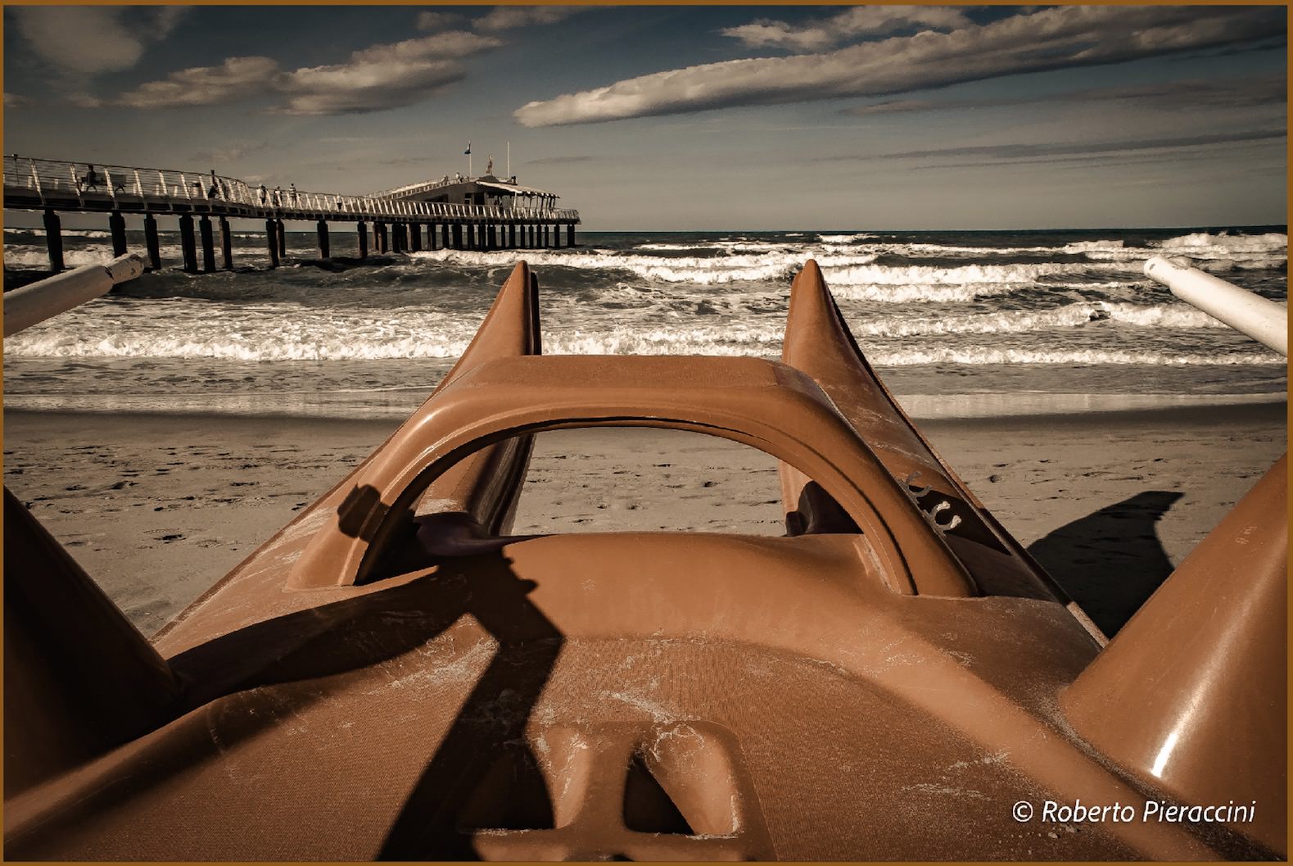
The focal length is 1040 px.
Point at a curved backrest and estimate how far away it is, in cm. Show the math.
Position in the image: (632, 403)
Opposite edges: (353, 475), (881, 464)
Size in pixels = sqrt((881 - 353)^2 + (475 - 464)^2) = 528 px
True size: about 70.7 cm
Depth = focal length * true size / size in pixels = 1040 * 70.7 / 528 = 139.3 cm
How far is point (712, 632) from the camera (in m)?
1.46
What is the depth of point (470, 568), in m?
1.53
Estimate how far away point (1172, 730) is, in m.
1.16
